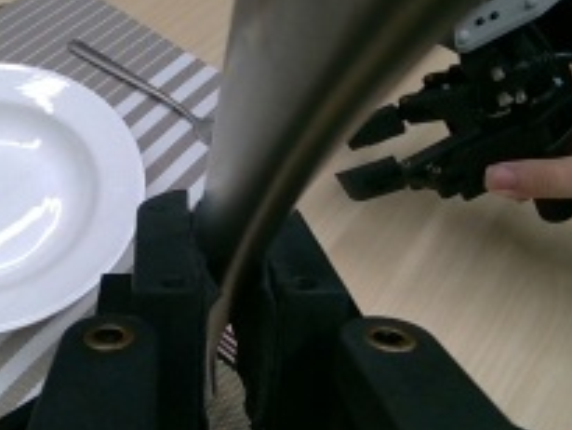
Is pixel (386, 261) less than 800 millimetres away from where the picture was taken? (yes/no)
yes
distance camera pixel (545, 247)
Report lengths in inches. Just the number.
18.8
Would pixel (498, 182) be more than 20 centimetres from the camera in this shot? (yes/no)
yes
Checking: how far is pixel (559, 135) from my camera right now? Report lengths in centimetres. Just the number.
37.6
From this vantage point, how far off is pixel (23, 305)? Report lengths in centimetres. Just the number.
31.5
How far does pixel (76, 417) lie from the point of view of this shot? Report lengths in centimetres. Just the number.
5.6
